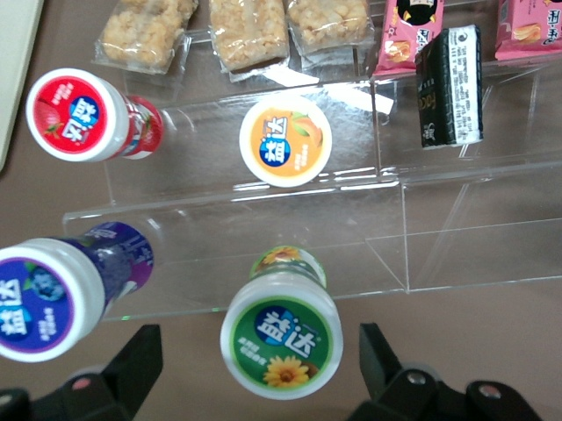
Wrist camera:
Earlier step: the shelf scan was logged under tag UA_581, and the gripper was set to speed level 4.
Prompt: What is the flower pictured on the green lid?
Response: A yellow daisy-like flower

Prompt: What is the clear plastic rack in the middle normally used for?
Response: It is normally used for holding and displaying small items.

Prompt: Along the viewing direction, how far away is the green gum at (x=281, y=335)? Use millimetres.
Response: ~147mm

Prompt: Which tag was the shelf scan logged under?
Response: The shelf scan was logged under tag UA_581.

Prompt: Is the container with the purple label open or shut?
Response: It is shut, with its lid on.

